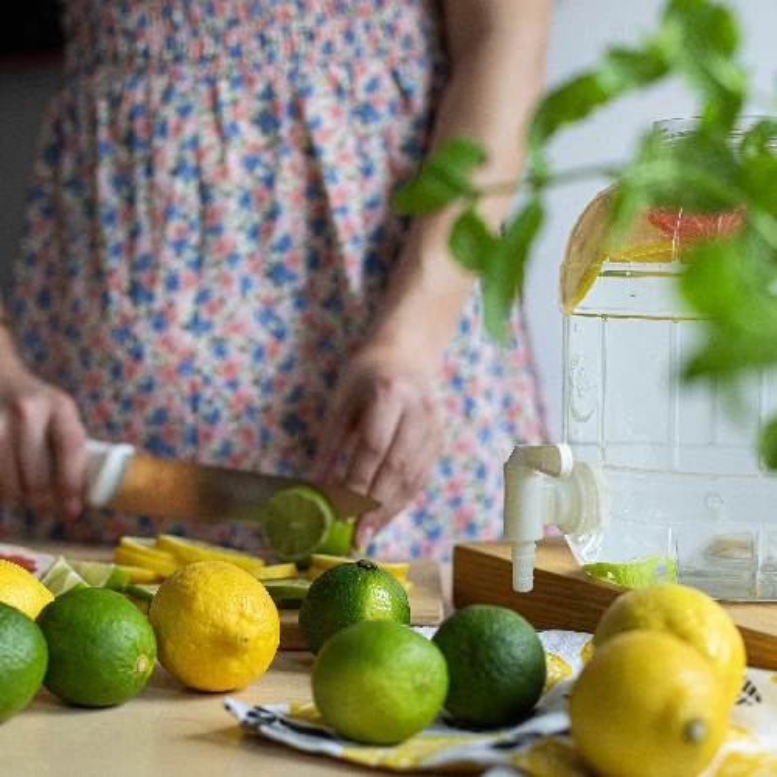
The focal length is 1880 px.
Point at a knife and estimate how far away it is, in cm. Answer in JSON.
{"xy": [191, 487], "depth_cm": 131.0}
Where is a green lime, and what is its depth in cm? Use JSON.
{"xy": [379, 681], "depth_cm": 79.2}
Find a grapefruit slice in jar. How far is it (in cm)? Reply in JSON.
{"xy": [603, 250], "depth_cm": 101.0}
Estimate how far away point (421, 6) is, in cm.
148.5
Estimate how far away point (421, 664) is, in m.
0.800
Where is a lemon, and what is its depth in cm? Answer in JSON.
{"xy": [682, 625], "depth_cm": 80.4}
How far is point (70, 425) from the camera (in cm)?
132.3
